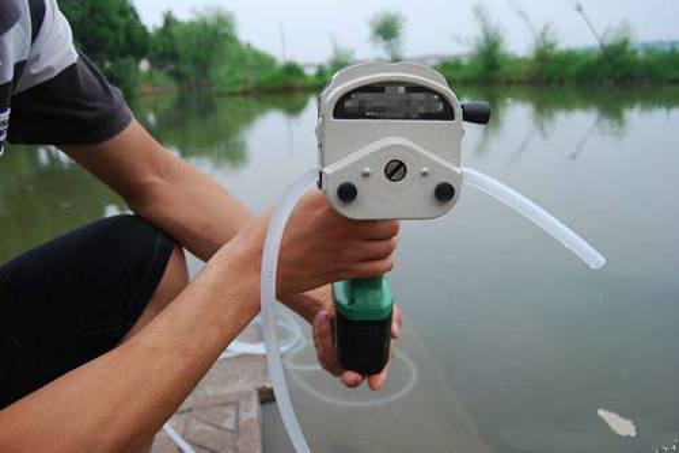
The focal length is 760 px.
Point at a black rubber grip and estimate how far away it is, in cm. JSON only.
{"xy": [363, 345], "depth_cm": 80.2}
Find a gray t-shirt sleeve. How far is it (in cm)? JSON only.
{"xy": [68, 109], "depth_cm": 91.9}
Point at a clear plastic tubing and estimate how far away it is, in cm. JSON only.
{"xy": [534, 216], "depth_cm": 70.9}
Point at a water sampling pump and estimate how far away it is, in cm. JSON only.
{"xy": [387, 178], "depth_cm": 65.2}
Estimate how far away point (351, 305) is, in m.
0.786
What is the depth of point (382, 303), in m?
0.786
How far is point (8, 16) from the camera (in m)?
0.791
